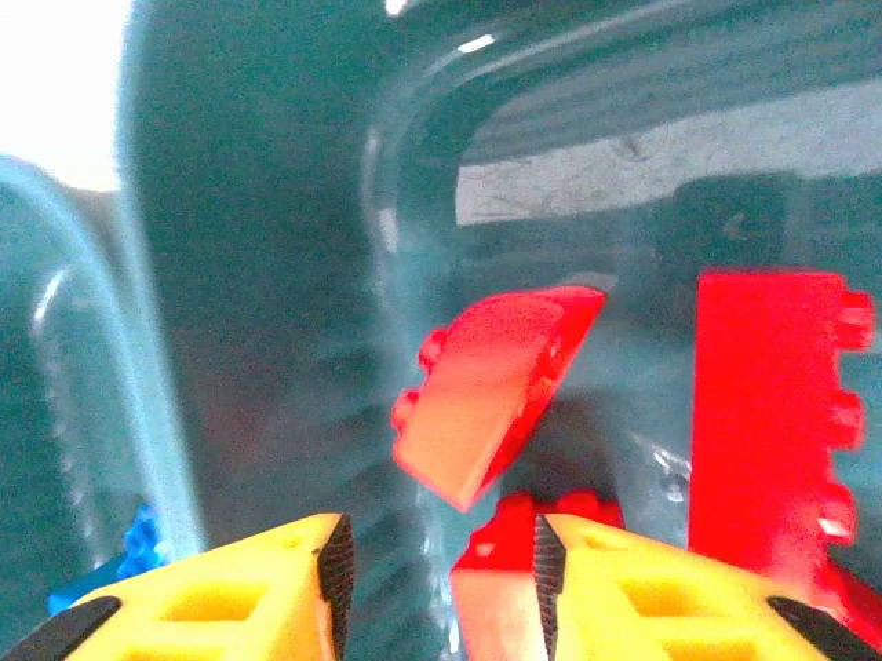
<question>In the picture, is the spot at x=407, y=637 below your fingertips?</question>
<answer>yes</answer>
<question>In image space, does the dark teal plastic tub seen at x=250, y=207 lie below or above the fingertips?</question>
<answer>above</answer>
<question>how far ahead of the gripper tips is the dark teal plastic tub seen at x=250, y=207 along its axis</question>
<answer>4.3 cm</answer>
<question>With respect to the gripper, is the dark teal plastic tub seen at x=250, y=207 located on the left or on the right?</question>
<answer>left</answer>
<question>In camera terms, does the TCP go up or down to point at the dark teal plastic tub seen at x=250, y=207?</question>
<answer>up</answer>
